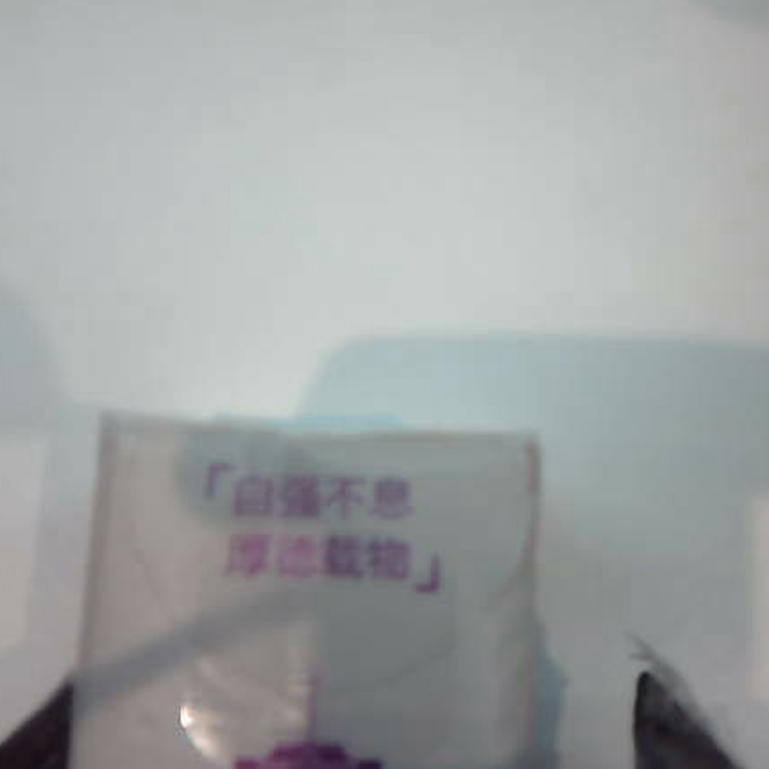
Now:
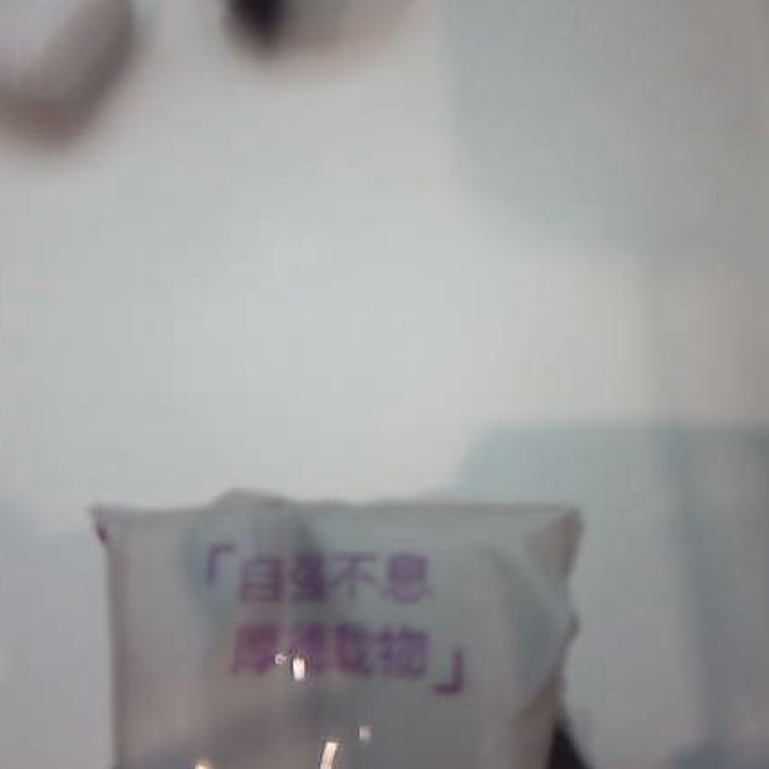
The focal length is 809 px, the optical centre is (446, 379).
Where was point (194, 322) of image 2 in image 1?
[285, 30]
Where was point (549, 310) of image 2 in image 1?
[757, 110]
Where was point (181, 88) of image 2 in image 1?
out of view
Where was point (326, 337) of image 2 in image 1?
[460, 86]
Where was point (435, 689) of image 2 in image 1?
moved
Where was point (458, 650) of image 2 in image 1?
moved
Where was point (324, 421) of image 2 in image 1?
[443, 196]
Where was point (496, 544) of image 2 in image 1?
moved
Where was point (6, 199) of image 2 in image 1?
out of view
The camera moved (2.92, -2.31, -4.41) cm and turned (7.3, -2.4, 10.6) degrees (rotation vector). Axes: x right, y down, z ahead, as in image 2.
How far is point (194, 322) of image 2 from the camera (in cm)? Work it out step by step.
Same point in image 1: (285, 30)
Lens distortion: small
Corrected for the turn = (285, 30) rotated by (-7.3, 2.4, -10.6) degrees = (277, 178)
Disparity in y = 178 - 322 = -144 px
Pixels from centre = 178 - 379 = -201 px
Depth = (focal length · move down - pixels from centre · move ahead) / disparity = (809 · (-2.31) - (-201) · (-4.41)) / (-144) = (-1868.79 - 886.41) / (-144) = -2755.2 / (-144) = 19.1 cm
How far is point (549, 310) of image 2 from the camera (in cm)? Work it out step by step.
Same point in image 1: (757, 110)
Lens distortion: small
Corrected for the turn = (757, 110) rotated by (-7.3, 2.4, -10.6) degrees = (739, 163)
Disparity in x = 739 - 549 = 190 px
Pixels from centre = 739 - 446 = 293 px
Depth = (focal length · move right - pixels from centre · move ahead) / disparity = (809 · 2.92 - 293 · (-4.41)) / 190 = (2362.28 - (-1292.13)) / 190 = 3654.41 / 190 = 19.2 cm
